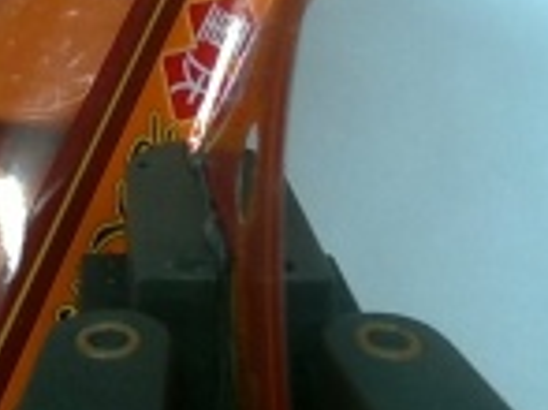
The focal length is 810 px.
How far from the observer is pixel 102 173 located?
0.349 ft

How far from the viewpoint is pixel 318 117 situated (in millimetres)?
162

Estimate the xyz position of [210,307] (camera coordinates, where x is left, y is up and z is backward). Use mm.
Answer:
(6, -10, -79)

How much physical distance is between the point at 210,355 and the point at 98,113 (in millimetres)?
45

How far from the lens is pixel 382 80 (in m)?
0.166

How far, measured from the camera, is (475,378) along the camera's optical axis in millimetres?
70

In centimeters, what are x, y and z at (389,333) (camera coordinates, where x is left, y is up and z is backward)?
(-1.0, -1.1, -7.6)

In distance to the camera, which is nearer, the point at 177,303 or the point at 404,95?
the point at 177,303

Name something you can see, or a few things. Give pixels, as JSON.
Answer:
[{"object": "seal", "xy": [214, 180]}]

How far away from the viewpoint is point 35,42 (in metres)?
0.117

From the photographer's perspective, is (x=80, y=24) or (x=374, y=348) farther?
(x=80, y=24)

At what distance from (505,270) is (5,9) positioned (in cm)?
9.9

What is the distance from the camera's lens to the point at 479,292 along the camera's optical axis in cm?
15.6

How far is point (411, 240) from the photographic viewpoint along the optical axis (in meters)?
0.157

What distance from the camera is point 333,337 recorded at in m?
0.074

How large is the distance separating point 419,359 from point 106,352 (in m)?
0.027

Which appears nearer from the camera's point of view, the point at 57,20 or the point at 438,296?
the point at 57,20
